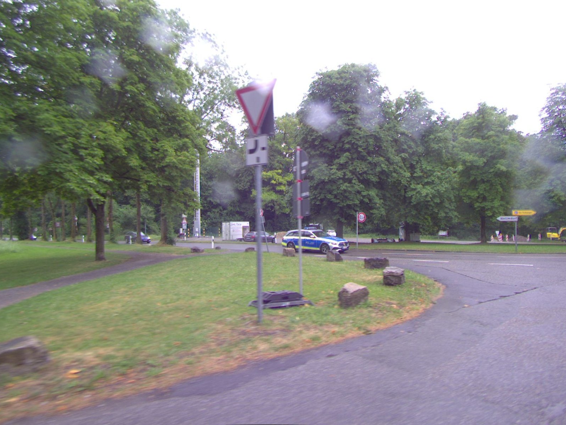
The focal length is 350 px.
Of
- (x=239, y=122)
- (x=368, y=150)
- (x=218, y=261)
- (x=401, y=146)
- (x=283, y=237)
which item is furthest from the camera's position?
(x=401, y=146)

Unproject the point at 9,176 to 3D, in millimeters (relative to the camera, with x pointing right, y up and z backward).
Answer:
(-12531, 1555, -15458)

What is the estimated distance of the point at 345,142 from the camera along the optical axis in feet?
93.8

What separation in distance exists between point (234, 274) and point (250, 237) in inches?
1151

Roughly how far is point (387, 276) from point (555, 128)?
3100 cm

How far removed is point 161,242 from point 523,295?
1101 inches

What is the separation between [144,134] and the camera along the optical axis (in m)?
17.8

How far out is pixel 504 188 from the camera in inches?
1256

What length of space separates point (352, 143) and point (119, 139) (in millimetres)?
18150

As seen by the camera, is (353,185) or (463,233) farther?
(463,233)

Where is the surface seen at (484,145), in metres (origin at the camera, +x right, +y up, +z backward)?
(18.19, 5.78, -32.23)

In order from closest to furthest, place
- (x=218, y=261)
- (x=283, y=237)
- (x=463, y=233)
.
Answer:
(x=218, y=261)
(x=283, y=237)
(x=463, y=233)

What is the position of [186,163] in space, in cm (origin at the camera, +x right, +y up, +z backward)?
(-523, 252, -1869)

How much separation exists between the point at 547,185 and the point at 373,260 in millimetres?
25344

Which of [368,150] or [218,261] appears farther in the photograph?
[368,150]

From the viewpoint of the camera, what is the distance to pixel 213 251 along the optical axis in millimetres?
21536

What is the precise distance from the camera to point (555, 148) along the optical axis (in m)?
34.8

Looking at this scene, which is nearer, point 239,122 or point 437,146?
point 239,122

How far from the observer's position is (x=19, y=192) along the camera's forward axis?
62.2 ft

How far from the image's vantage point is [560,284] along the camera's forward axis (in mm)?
9122

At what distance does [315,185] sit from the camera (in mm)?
29589

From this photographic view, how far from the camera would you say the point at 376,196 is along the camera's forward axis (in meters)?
29.4

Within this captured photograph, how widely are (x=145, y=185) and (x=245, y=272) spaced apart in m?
10.3
